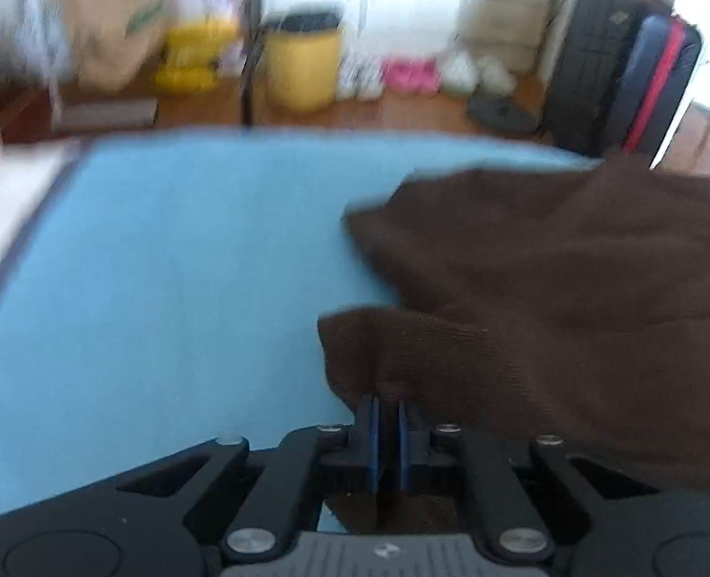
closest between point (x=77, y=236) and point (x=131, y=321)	Point (x=131, y=321).
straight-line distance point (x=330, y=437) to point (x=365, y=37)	163.1 cm.
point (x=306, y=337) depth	20.8 cm.
